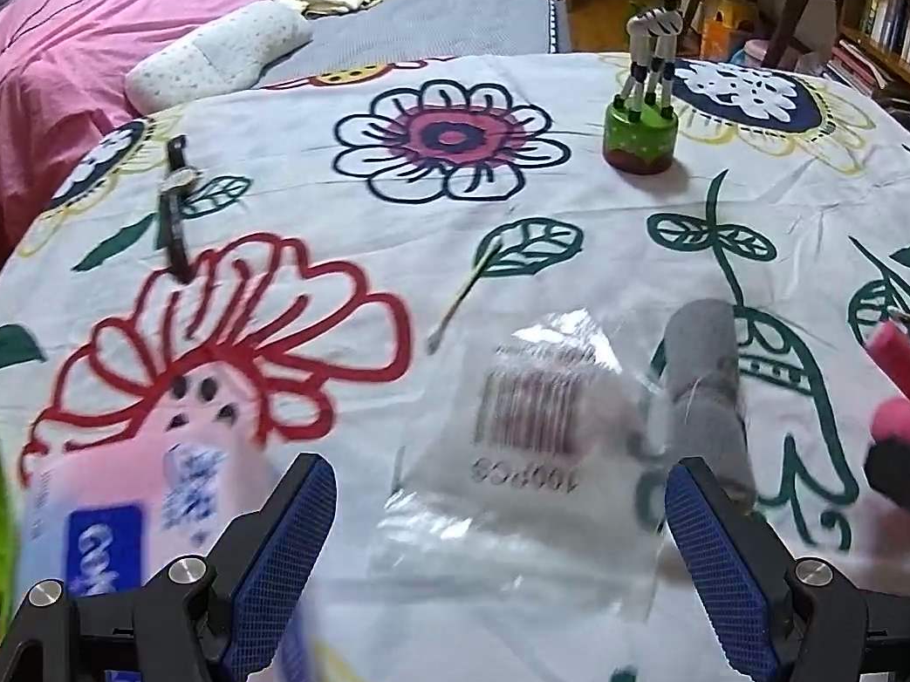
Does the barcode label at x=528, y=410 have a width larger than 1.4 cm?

yes

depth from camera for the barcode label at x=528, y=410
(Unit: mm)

around 172 mm

